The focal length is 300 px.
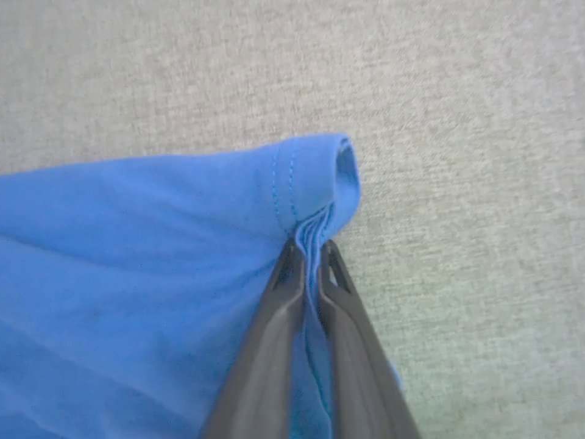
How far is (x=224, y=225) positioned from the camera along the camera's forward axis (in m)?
0.10

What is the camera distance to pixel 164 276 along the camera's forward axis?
10.5 cm

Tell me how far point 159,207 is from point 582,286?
0.14 metres

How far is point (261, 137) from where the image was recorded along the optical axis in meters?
0.10

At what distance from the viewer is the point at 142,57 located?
11.7 cm

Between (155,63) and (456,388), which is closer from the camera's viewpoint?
(456,388)

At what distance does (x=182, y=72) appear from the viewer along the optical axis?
0.11 m

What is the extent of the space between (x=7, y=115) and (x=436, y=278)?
17.9 cm

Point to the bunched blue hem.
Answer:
(311, 176)

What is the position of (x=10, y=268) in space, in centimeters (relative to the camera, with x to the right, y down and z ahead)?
(-10.3, 1.8, 10.8)

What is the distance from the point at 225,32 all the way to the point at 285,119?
4.5cm

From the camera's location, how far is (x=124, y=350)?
0.340 ft

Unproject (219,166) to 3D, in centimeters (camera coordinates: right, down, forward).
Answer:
(-2.4, -1.7, 10.0)

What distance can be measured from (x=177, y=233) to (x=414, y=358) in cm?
8.8

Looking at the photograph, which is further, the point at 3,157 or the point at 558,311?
the point at 3,157

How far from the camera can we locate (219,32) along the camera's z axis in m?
0.12

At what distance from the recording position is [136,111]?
0.11 m
